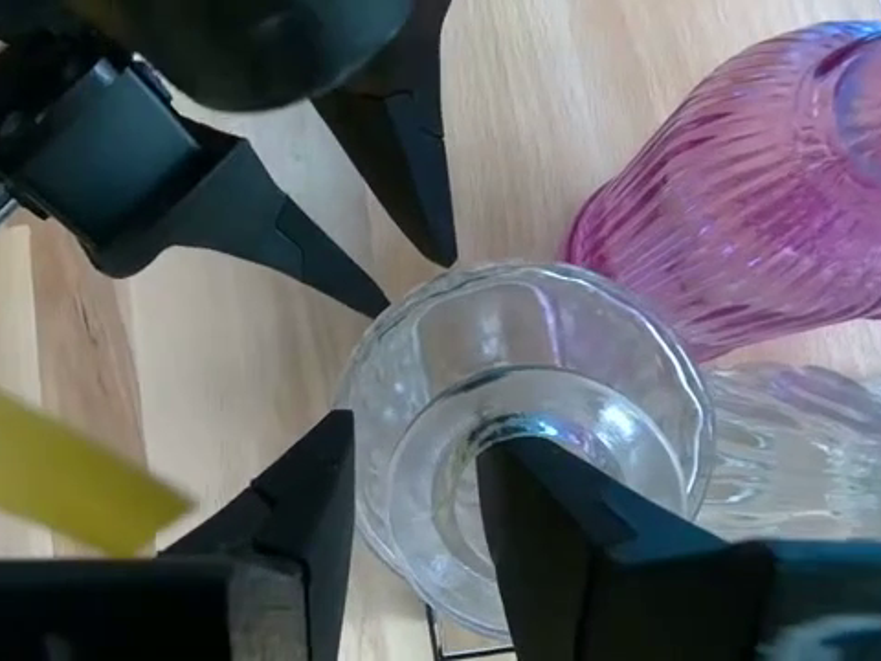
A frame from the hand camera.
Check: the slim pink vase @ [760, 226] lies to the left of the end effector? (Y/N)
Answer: N
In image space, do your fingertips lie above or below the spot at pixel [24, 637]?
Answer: above
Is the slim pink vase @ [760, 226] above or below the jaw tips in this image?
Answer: above
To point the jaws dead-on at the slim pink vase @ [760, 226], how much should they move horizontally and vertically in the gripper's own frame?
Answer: right: 70 millimetres; up: 33 millimetres
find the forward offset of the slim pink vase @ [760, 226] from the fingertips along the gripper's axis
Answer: 23 millimetres
